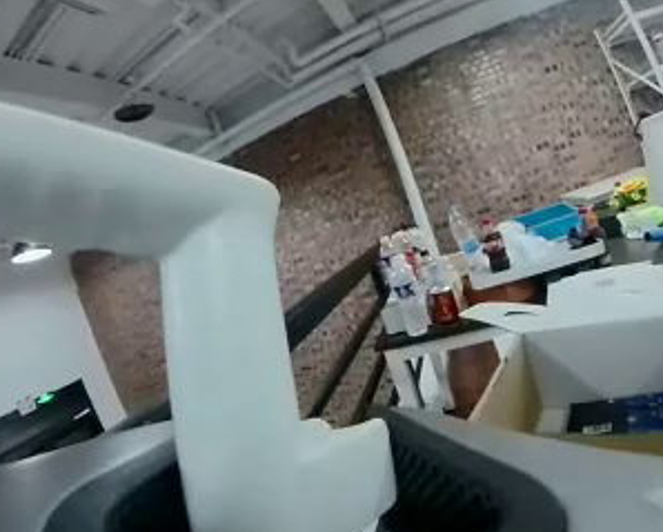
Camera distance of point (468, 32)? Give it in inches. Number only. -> 104.1
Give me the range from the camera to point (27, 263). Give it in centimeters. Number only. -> 415.4
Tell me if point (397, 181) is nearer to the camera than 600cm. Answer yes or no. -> Yes.
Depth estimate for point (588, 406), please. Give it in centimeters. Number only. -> 40.7
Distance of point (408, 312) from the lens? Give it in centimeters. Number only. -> 101.7
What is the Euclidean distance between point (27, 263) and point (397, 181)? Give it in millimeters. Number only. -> 5621
